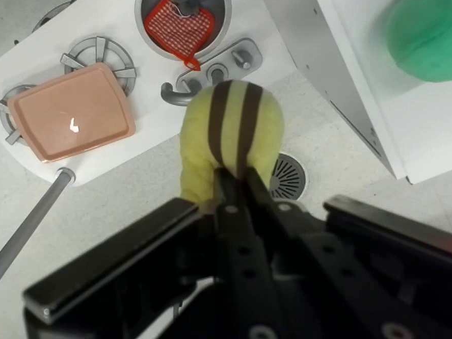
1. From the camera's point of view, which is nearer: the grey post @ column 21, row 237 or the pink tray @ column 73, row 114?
the grey post
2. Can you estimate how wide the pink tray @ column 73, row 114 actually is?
Close to 5.9 inches.
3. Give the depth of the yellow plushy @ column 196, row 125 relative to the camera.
6.7 inches or so.
